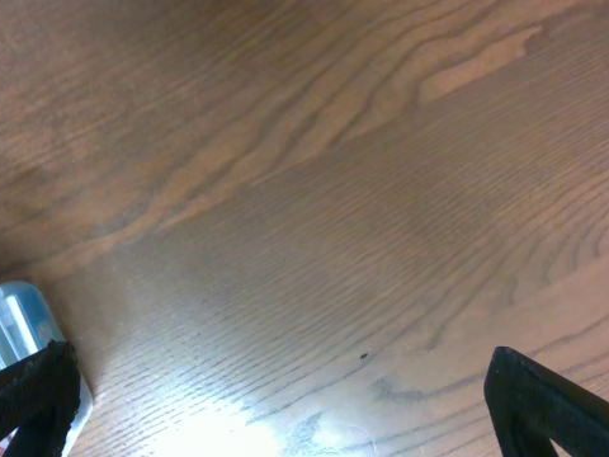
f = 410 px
(1) Depth to the point at (x=522, y=67), please. Use a full sentence.
Solution: In camera coordinates, the point at (x=522, y=67) has a depth of 34.0 centimeters.
(2) Compared with the point at (x=13, y=386), is the point at (x=472, y=394) farther from the camera?
Solution: Yes.
(3) How much distance separates the camera from the point at (x=292, y=64)? Use a full sentence.
Solution: The point at (x=292, y=64) has a depth from the camera of 30.8 centimeters.
(4) closer to camera: the point at (x=37, y=311) or the point at (x=567, y=92)? Use a full sentence.
Solution: Weighing the point at (x=37, y=311) against the point at (x=567, y=92) for camera distance, the nearer is the point at (x=37, y=311).
(5) What depth does the camera see the point at (x=269, y=216) at? Use a full sentence.
Solution: The depth at the point at (x=269, y=216) is 30.9 centimeters.
(6) how far between the point at (x=37, y=311) and the point at (x=522, y=67)
Use a full sentence.
Solution: The distance separating the point at (x=37, y=311) and the point at (x=522, y=67) is roughly 41.1 centimeters.
